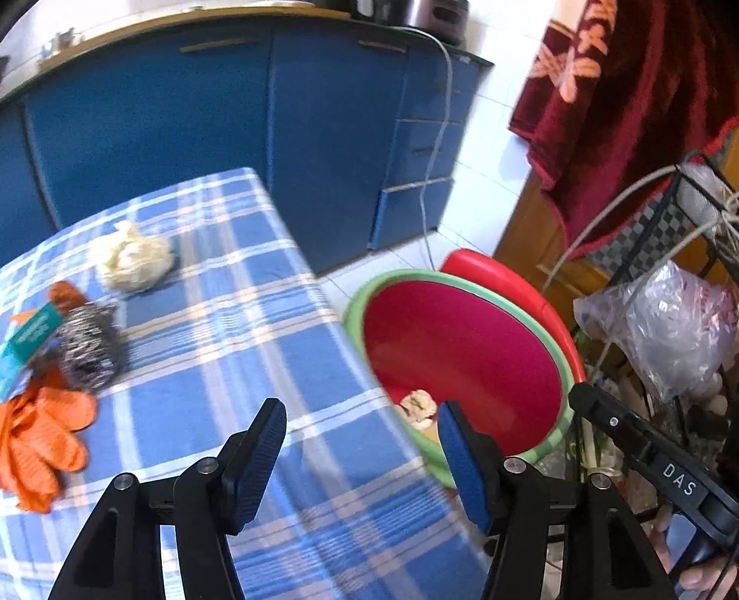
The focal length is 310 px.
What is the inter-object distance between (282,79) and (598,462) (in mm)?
931

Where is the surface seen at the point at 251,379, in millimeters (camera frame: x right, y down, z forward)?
(-69, 46, 167)

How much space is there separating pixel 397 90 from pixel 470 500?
0.878 m

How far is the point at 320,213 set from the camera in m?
0.824

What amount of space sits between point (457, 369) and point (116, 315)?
0.425 m

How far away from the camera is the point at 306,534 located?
0.373 ft

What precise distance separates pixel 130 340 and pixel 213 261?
0.094m

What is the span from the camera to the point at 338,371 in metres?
0.180

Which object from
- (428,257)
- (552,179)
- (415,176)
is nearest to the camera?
(552,179)

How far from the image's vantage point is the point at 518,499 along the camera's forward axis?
5.8 centimetres

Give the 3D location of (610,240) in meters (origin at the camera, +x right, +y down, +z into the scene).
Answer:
(0.731, -0.197, 0.716)

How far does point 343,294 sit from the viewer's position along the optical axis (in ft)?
3.270

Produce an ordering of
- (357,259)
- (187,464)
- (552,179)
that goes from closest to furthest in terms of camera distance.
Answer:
(187,464) < (552,179) < (357,259)

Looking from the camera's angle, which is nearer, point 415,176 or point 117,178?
point 117,178

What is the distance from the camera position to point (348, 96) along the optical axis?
616 mm

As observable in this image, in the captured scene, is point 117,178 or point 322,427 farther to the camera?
point 117,178

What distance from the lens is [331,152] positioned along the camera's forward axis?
0.708 meters

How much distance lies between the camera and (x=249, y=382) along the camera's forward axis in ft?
0.543

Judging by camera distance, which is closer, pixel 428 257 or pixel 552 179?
pixel 552 179

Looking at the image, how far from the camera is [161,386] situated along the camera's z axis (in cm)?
15.2

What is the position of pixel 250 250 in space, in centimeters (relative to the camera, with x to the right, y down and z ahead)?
(-9.9, -4.3, 24.3)

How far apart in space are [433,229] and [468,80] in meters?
0.676

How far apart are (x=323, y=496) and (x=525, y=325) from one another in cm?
31.6
